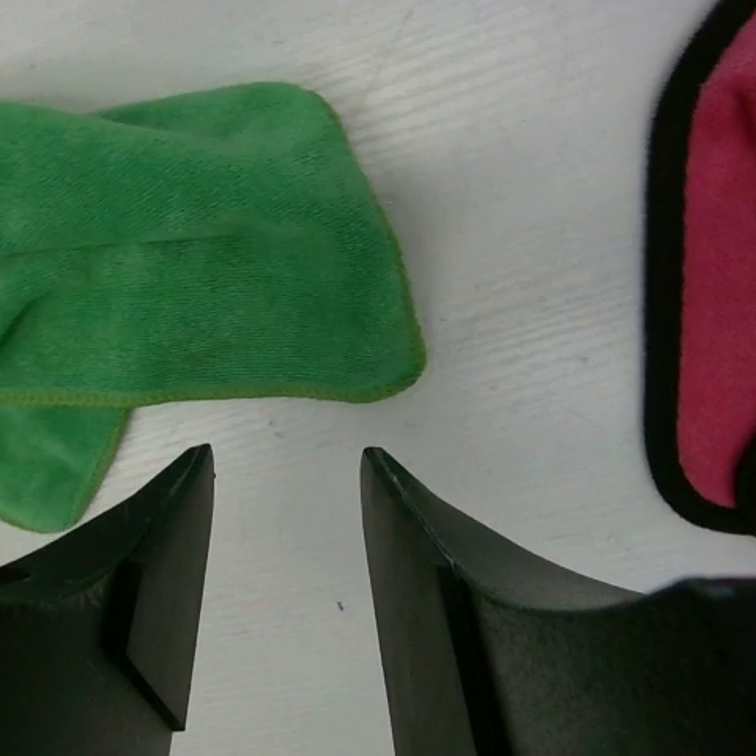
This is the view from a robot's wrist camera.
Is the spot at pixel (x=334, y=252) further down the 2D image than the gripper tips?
No.
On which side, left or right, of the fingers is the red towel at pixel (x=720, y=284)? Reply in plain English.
To line up with the red towel at pixel (x=720, y=284), the gripper must shift right.
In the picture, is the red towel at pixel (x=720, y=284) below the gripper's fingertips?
No.
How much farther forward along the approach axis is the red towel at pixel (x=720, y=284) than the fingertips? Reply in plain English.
The approach depth from the fingertips to the red towel at pixel (x=720, y=284) is about 2.0in.
